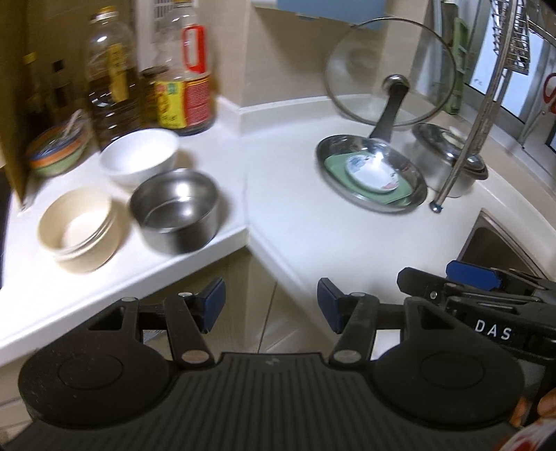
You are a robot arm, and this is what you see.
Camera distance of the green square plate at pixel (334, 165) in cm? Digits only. 43.1
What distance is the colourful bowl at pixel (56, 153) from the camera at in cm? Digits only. 32.9
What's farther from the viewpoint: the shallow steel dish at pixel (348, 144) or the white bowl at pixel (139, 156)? shallow steel dish
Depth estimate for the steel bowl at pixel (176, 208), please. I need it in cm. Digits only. 34.0
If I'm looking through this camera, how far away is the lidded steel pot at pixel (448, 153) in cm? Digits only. 38.8
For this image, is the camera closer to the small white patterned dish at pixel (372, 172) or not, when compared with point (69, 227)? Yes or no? no
